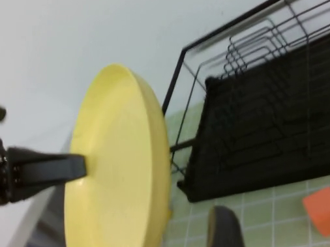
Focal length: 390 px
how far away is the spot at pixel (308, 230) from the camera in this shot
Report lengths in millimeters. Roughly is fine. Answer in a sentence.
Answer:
The depth is 501 millimeters.
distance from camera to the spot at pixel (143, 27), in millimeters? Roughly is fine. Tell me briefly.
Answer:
Estimated at 798 millimeters.
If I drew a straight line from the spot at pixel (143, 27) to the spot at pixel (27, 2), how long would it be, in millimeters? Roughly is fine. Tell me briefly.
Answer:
Somewhere around 260 millimeters.
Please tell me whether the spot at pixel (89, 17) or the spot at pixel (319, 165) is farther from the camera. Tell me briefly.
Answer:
The spot at pixel (89, 17), I'd say.
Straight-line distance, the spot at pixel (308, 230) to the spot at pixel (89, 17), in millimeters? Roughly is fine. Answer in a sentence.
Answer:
That's roughly 579 millimeters.
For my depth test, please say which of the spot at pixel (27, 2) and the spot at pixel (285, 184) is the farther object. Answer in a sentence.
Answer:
The more distant is the spot at pixel (27, 2).
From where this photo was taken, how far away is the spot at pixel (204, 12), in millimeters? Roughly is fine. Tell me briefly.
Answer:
Around 749 millimeters.
